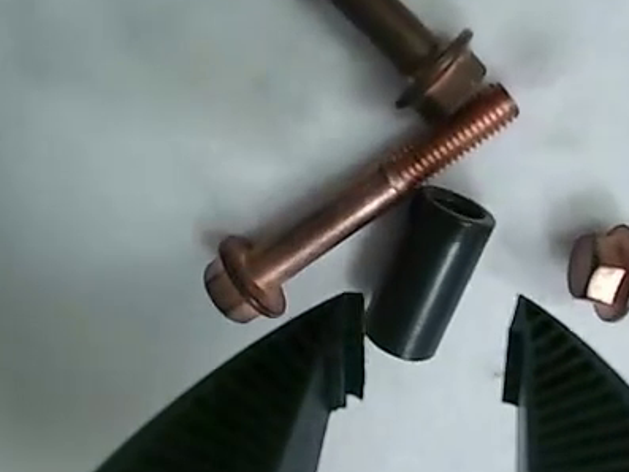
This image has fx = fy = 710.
Prompt: How wide is the black sleeve from the gripper's point of view?
Response: 16 millimeters.

Prompt: Could you work out the distance between the black sleeve at pixel (430, 268) and the bolts at pixel (346, 211)?
Response: 20 millimeters.

